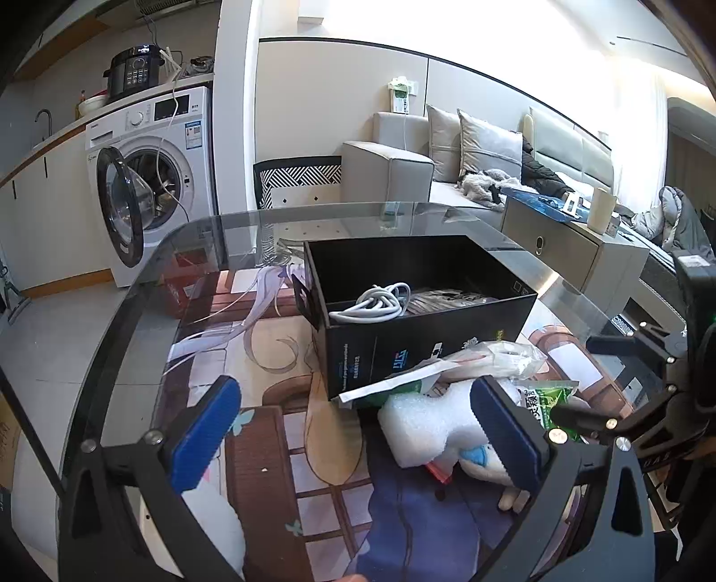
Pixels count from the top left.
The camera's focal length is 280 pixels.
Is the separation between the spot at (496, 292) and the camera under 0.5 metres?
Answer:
yes
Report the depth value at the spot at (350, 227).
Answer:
Roughly 52.6 centimetres from the viewpoint.
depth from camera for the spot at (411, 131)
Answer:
Approximately 137.6 centimetres.
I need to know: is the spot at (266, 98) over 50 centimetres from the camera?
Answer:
yes
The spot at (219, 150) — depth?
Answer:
It's about 87.6 centimetres away.
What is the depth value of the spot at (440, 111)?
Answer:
Close to 123.6 centimetres.
